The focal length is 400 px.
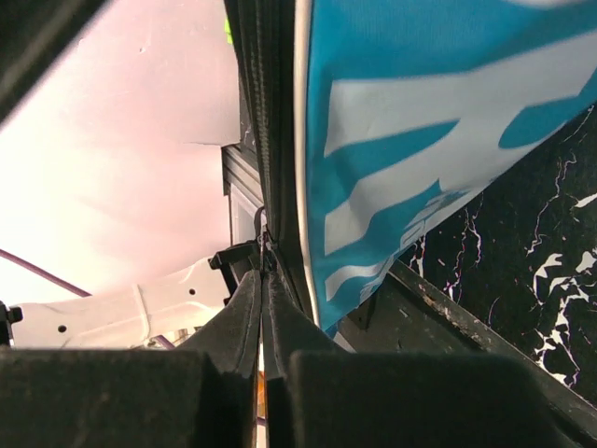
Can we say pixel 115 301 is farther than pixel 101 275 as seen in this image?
No

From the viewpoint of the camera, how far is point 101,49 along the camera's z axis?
537mm

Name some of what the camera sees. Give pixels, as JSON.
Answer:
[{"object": "zip", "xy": [268, 112]}]

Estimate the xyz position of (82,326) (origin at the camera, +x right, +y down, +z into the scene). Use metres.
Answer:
(-0.193, 0.092, 0.344)

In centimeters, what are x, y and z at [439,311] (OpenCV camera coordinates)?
(12.6, 7.8, 37.0)

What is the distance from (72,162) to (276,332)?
0.614 meters

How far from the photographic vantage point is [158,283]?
0.396m

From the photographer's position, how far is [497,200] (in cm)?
28.9

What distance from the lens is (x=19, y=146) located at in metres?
0.536

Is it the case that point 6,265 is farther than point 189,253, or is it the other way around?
point 189,253

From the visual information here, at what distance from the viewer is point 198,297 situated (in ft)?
1.326

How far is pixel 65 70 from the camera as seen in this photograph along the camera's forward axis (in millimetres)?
525

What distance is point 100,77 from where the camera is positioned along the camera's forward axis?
55.4cm

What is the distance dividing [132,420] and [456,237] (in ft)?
1.077

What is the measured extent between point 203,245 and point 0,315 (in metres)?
0.488

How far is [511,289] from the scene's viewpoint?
0.296m

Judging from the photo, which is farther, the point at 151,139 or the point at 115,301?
the point at 151,139

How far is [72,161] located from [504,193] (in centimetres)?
57.4
